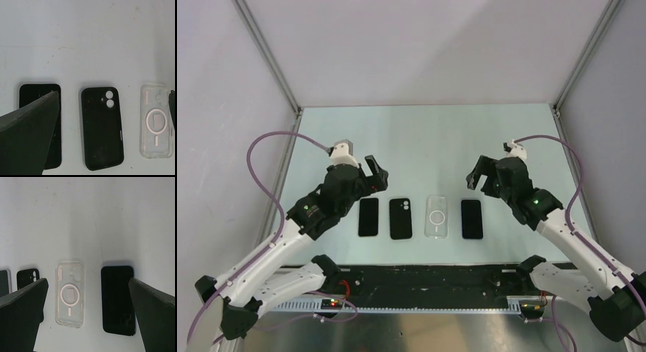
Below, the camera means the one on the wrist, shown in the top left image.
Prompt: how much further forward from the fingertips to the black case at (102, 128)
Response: Looks like 67 millimeters.

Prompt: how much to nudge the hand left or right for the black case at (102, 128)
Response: Just about 20 millimeters to the left.

